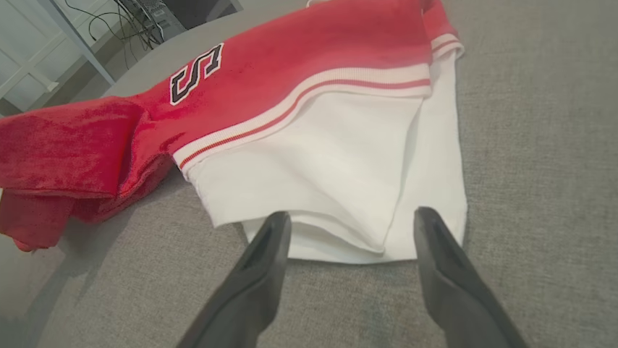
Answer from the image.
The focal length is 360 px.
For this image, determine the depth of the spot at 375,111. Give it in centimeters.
It's 17.5 cm away.
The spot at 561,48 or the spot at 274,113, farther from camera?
The spot at 274,113, it's more distant.
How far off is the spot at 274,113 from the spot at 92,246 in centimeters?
~17.8 cm
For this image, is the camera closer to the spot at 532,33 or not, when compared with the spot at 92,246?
yes
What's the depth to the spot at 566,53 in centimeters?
Looks like 14.9 cm.
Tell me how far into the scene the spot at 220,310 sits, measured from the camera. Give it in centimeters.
Depth: 7.2 cm.
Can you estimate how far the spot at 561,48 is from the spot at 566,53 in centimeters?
approx 0.6 cm
